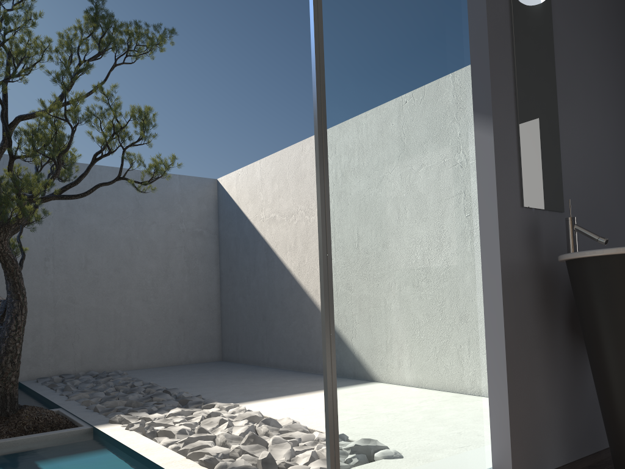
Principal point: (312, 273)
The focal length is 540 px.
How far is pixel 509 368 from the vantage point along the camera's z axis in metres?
2.34

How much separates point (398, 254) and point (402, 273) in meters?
0.08

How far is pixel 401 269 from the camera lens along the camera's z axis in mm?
2153

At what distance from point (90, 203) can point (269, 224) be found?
2.38m

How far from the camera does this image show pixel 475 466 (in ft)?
7.69

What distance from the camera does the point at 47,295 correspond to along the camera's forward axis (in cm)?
673

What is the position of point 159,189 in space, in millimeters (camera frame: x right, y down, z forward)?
(-2177, -1205, 7685)

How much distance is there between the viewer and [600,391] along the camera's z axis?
2.24 metres

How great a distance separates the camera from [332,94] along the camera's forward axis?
1997 mm

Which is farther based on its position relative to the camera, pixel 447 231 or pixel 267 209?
pixel 267 209

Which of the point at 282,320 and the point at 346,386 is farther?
the point at 282,320

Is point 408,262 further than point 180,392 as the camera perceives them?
No

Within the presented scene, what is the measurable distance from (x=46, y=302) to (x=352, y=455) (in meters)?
5.90

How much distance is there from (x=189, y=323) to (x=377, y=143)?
6.18 metres

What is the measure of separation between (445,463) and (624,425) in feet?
2.36

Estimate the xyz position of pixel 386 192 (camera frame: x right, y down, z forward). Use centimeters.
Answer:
(29, -32, 213)

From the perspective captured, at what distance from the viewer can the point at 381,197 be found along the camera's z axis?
2.11 m

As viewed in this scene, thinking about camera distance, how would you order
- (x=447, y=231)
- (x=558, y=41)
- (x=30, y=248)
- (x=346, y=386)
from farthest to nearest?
(x=30, y=248)
(x=558, y=41)
(x=447, y=231)
(x=346, y=386)

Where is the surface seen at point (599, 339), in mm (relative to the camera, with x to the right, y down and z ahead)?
(1164, 265, 2188)

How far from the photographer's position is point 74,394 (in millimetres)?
5125

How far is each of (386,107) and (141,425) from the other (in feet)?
8.87

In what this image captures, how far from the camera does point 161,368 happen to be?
734cm

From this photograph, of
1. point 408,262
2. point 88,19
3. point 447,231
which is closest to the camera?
point 408,262
